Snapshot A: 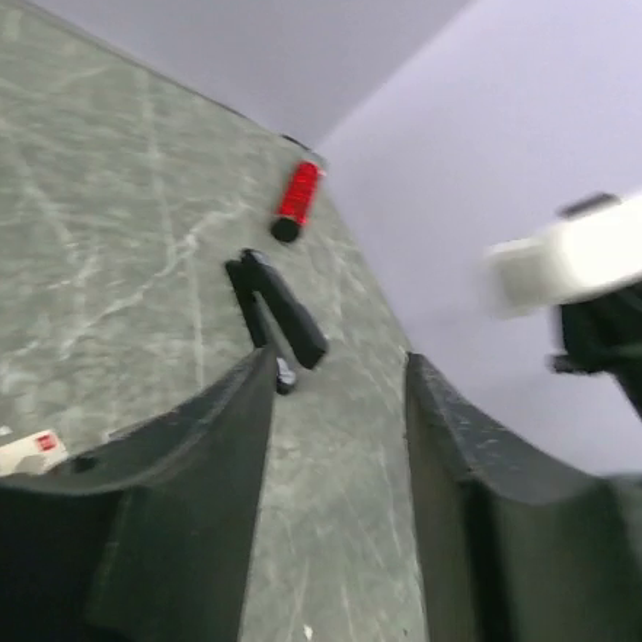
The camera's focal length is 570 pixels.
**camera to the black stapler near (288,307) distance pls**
53.8cm

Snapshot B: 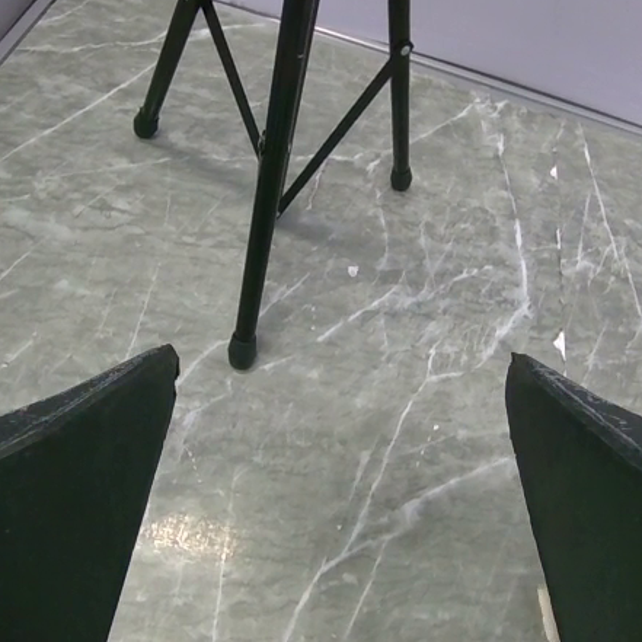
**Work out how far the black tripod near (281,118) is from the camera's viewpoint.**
28.0cm

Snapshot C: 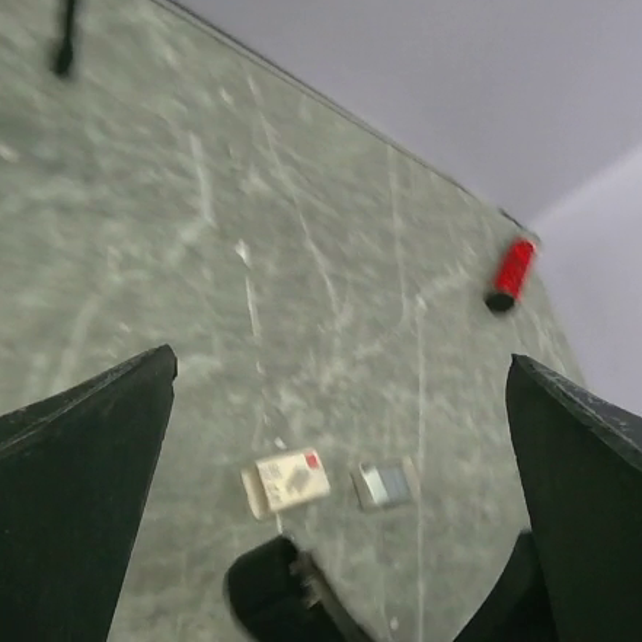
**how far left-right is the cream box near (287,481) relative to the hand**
4.2cm left

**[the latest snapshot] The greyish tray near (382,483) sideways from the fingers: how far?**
2.0cm right

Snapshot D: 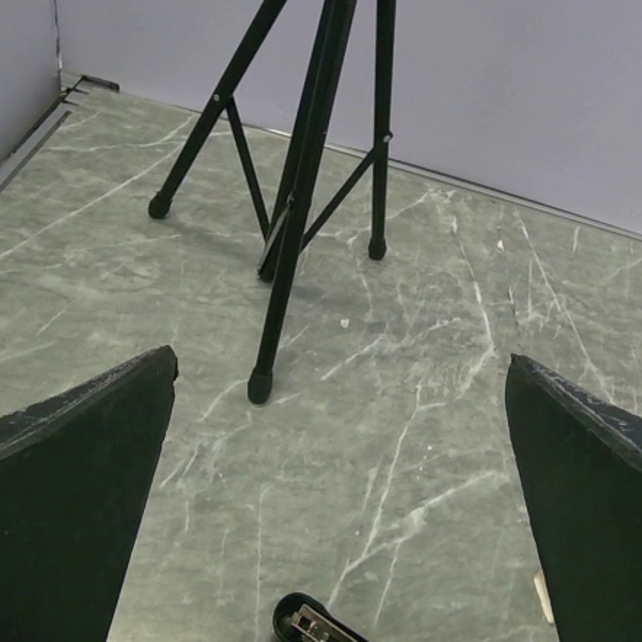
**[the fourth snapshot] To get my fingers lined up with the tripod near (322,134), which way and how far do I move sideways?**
2.2cm left

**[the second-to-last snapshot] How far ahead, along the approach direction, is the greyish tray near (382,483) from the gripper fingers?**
8.0cm

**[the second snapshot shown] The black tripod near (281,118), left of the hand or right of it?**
Left

